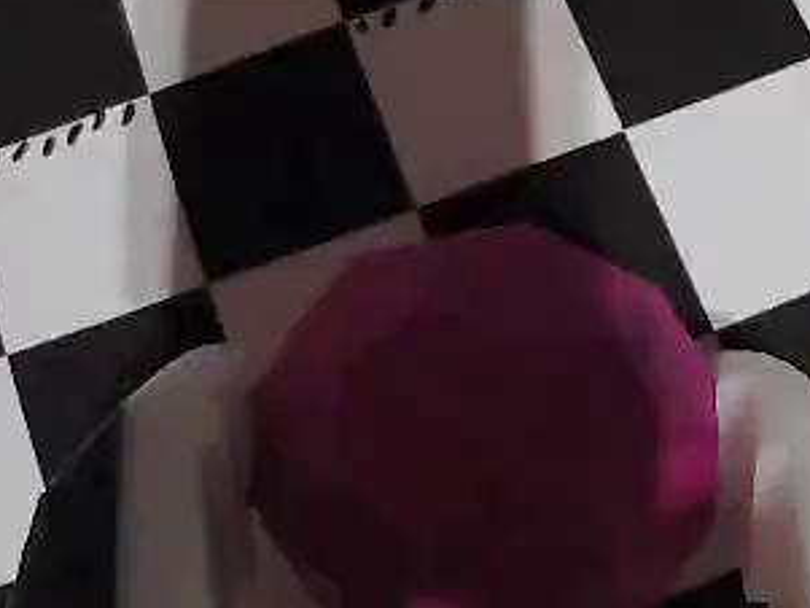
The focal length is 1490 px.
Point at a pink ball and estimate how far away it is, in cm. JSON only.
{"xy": [488, 415], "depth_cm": 10.5}
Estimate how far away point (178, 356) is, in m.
0.114
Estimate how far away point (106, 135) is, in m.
0.134
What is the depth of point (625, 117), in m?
0.135
